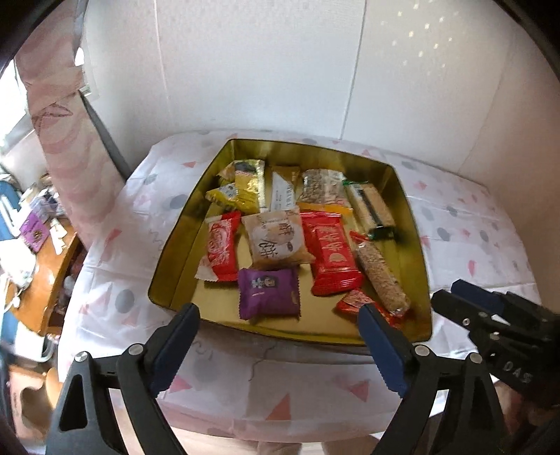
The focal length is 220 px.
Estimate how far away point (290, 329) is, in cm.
21.1
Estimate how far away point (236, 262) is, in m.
0.252
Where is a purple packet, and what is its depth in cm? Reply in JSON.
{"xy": [268, 293], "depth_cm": 19.8}
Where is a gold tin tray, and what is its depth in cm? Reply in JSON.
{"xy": [417, 266], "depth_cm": 21.5}
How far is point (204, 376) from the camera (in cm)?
17.8
